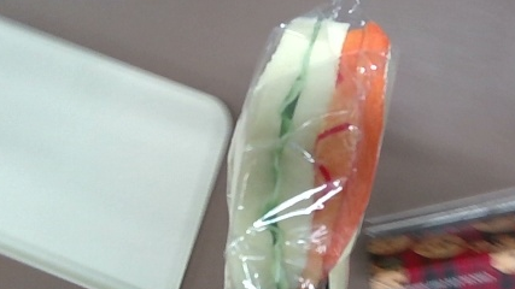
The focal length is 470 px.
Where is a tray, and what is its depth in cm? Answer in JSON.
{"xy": [62, 171], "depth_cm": 54.4}
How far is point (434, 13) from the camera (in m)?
0.480
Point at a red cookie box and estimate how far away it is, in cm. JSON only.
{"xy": [489, 255], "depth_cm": 39.2}
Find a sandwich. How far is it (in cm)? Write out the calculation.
Pixel: (308, 171)
Edges: (228, 186), (363, 216)
Apparent span = sqrt((363 - 228)**2 + (216 - 186)**2) = 138 px
Real span ~ 4.4 cm
Distance = focal length * real span / apparent span = 470 * 4.4 / 138 = 15.0 cm
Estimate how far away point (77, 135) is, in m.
0.537
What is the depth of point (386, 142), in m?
0.500
